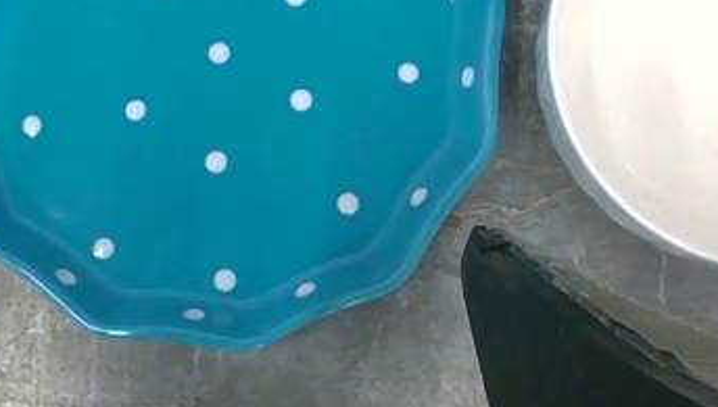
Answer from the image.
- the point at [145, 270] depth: 30.0 centimeters.
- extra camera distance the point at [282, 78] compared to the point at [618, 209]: 5.4 centimeters.
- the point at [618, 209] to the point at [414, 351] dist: 9.0 centimeters.
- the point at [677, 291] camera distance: 31.4 centimeters.
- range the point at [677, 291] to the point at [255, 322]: 13.7 centimeters.
